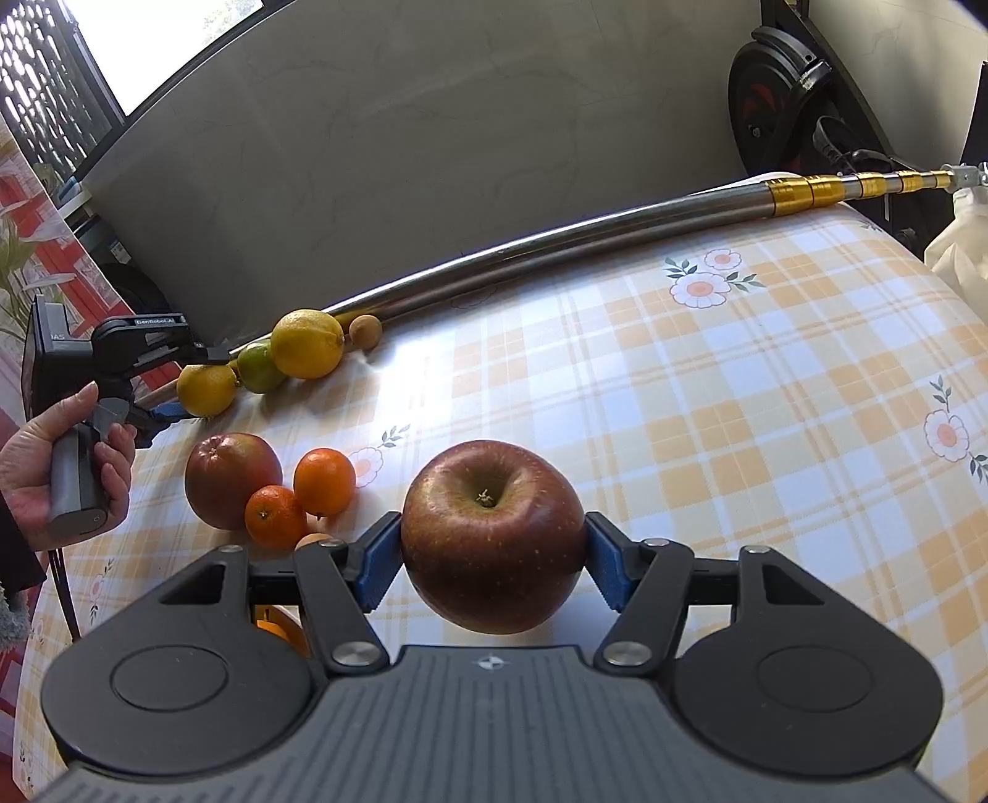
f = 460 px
Q: Suppose a depth sensor's output is colored so far things are bright and near things are dark. Which of the dark red apple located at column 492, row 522 or the orange located at column 324, row 483 shows up darker?
A. the orange B. the dark red apple
A: B. the dark red apple
Q: In a left-right flipped copy of this picture, which side would the yellow-green fruit located at column 307, row 338 be on relative to the dark red apple, right or left?
A. left B. right
A: B. right
Q: Measuring distance in pixels from the image's bottom edge, which of the yellow-green fruit located at column 307, row 338 or the dark red apple is farther?
A. the dark red apple B. the yellow-green fruit
A: B. the yellow-green fruit
Q: Cutting the photo along a vertical line between the dark red apple and the orange located at column 324, row 483, which half, right or left, would the orange located at column 324, row 483 end up in?
A. left B. right
A: A. left
Q: Which way should the camera pan to bring the yellow-green fruit located at column 307, row 338 to the centre of the view, left or right?
A. right B. left
A: B. left
Q: A laser rangefinder at the camera fires one pulse that strikes both the yellow-green fruit located at column 307, row 338 and the dark red apple. Does the reflection off the yellow-green fruit located at column 307, row 338 come back later?
A. no B. yes
A: B. yes
